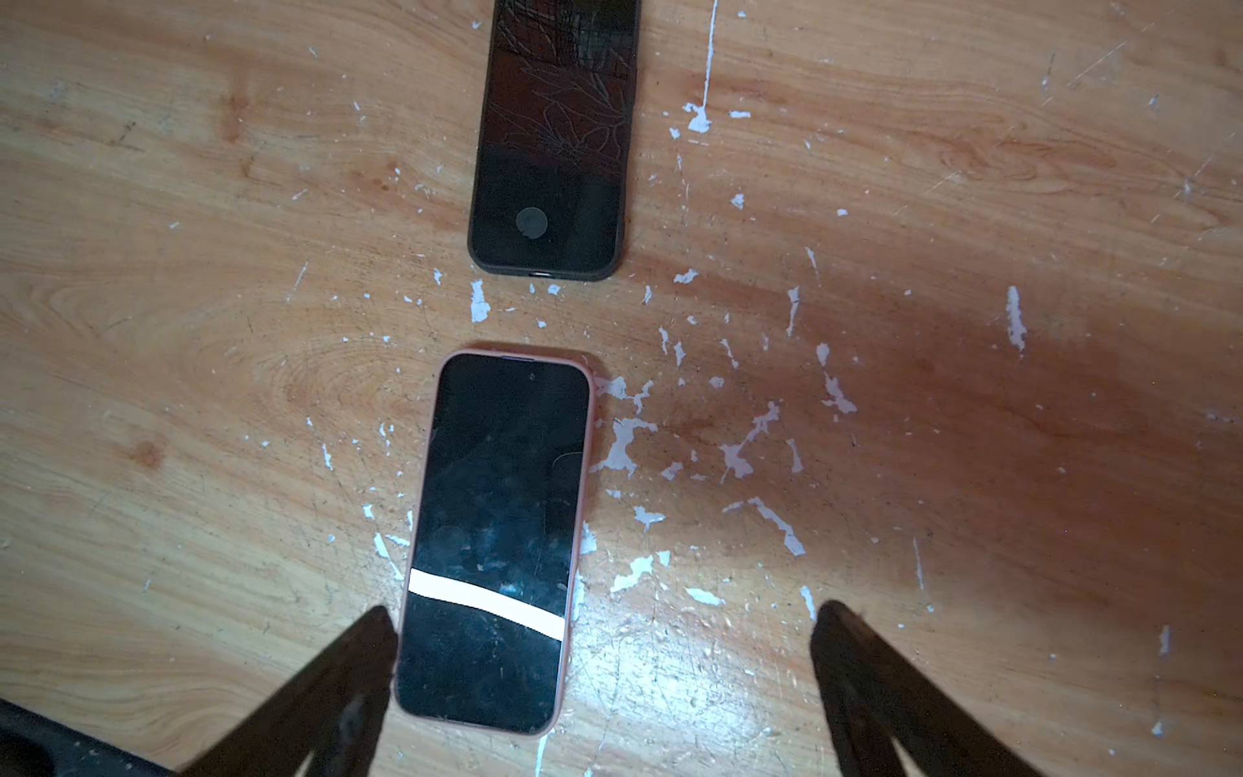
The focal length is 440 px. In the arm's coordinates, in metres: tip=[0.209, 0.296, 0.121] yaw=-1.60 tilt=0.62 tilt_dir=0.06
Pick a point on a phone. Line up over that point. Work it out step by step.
Phone: pixel (494, 543)
Where the gripper would land: (626, 536)
Error right in the image ≈ -0.058 m
Error up in the image ≈ -0.002 m
Image right, in the arm's axes = (cos(yaw), sin(yaw)) = (cos(-1.60), sin(-1.60)) = (-0.029, -1.000)
Image up, in the arm's axes = (-sin(yaw), cos(yaw)) = (1.000, -0.029)
Move = error right × image right + error up × image up = -0.058 × (-0.029, -1.000) + (-0.002) × (1.000, -0.029) = (0.000, 0.058) m
Goal = tip + move = (0.209, 0.296) + (0.000, 0.058) = (0.209, 0.354) m
Length of the move = √(0.000² + 0.058²) = 0.058 m
Lined up to begin with (within 0.02 m)? 0.058 ≥ 0.02, so no
